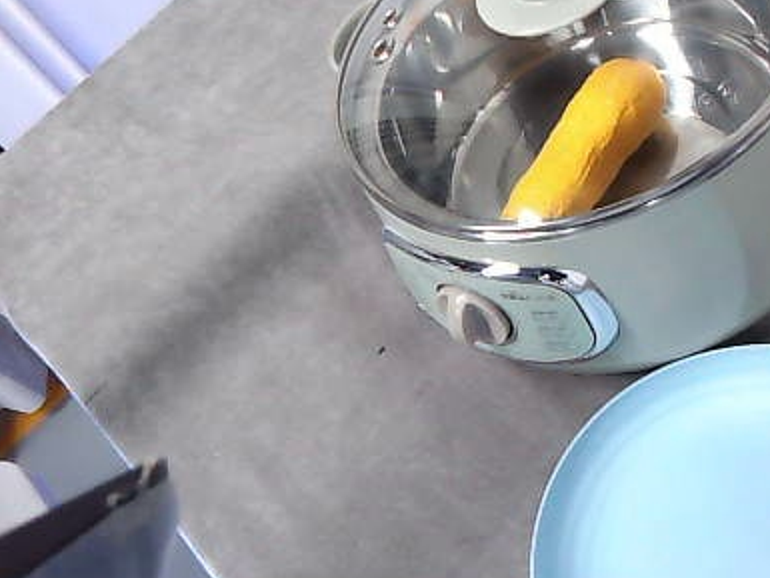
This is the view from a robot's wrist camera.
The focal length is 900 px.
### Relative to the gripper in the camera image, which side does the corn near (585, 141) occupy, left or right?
Right.

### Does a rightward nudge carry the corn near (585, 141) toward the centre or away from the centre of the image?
Away from the centre.

